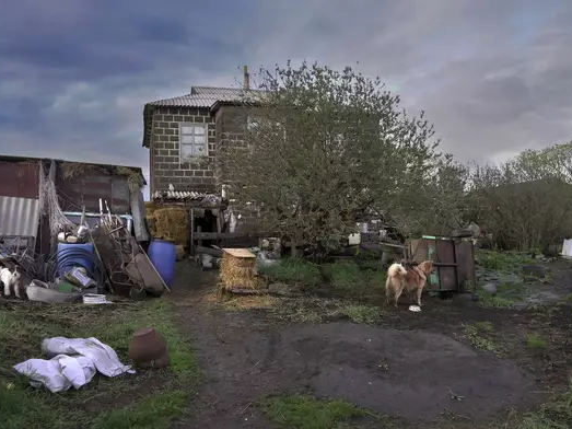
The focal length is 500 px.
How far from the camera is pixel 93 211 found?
41.5 feet

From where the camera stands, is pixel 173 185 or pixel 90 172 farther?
pixel 173 185

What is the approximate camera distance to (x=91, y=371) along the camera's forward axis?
16.7ft

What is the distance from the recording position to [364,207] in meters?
12.9

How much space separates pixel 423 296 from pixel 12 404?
851cm

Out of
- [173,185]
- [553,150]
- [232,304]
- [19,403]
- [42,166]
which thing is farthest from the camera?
[553,150]

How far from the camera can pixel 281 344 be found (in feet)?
22.7

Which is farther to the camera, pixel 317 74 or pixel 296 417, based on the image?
pixel 317 74

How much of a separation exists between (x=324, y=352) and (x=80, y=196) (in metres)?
8.66

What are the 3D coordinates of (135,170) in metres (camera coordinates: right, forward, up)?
(-3.95, 13.12, 1.16)

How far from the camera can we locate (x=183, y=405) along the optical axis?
4.69 m

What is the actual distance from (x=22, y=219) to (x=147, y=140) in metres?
14.9

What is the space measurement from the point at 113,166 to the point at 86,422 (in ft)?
31.8

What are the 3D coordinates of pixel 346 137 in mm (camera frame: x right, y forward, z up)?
(1500, 12476, 1923)

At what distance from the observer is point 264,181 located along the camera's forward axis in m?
12.6

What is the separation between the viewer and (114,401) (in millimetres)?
4696

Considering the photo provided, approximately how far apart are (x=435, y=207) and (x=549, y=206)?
31.2 ft

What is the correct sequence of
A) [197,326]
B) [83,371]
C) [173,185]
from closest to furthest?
[83,371] → [197,326] → [173,185]

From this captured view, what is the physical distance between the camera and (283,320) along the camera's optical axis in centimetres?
831

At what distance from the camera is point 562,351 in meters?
6.93

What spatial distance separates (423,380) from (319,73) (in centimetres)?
878

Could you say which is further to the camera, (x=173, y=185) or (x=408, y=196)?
(x=173, y=185)

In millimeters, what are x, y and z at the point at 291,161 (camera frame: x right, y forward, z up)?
(136, 12460, 1321)
